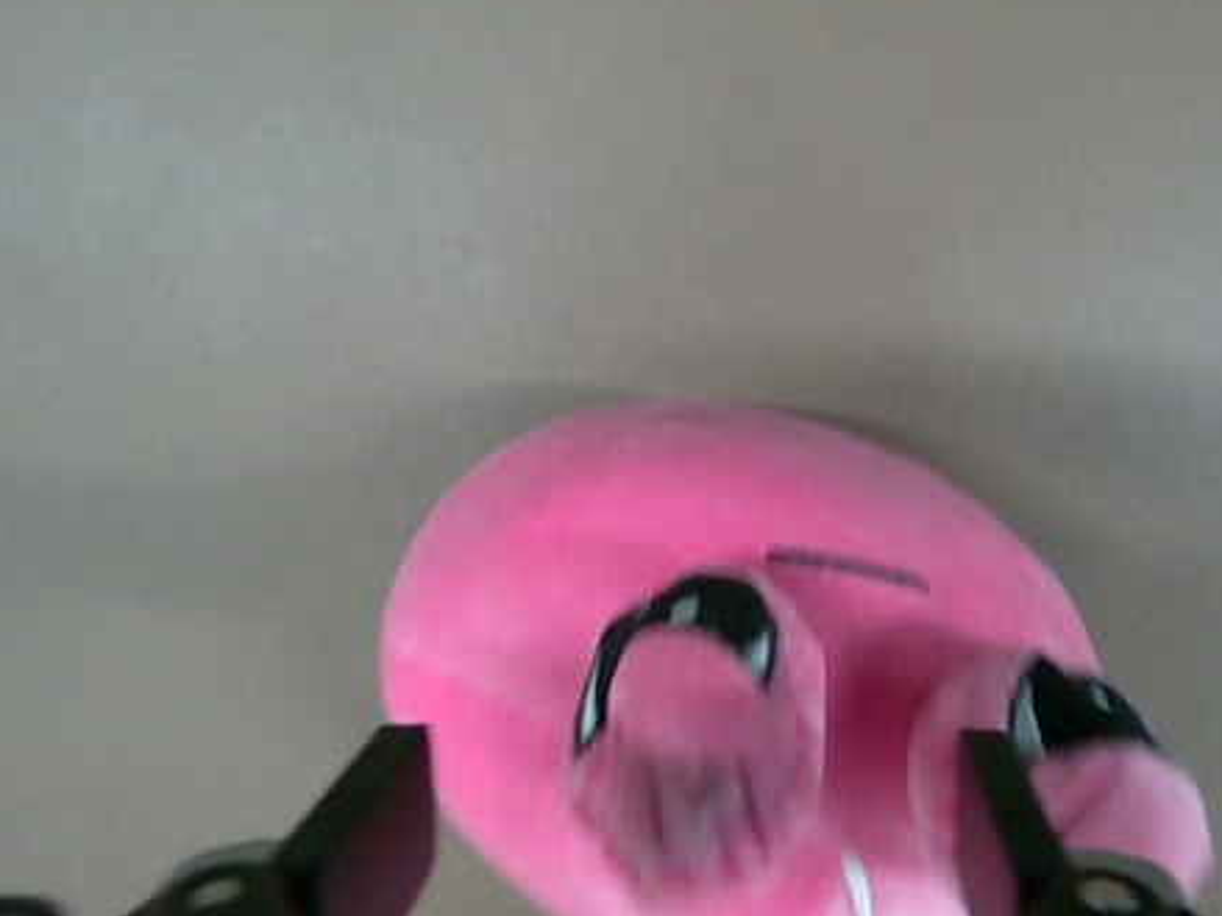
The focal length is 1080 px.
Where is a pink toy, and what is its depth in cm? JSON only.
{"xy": [700, 638], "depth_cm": 17.9}
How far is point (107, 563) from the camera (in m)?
0.328
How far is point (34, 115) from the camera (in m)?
0.312
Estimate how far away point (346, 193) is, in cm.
32.3
